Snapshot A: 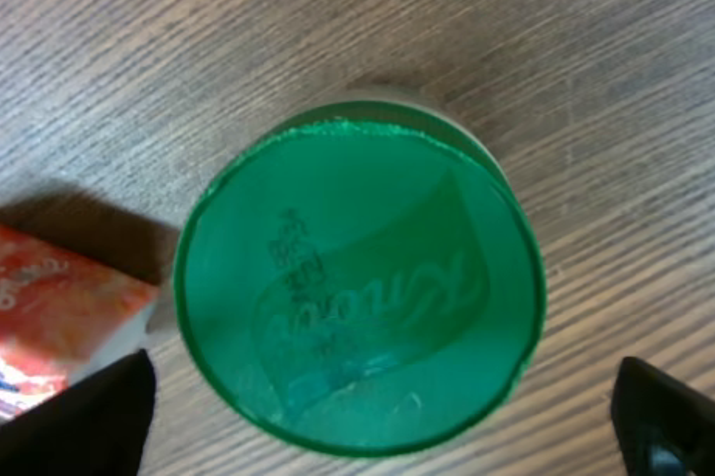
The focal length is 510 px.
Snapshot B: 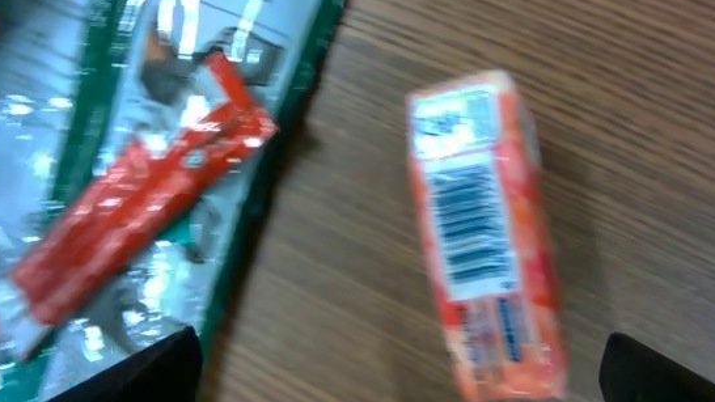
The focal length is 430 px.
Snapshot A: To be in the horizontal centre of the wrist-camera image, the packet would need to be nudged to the right.
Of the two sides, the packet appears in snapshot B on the right.
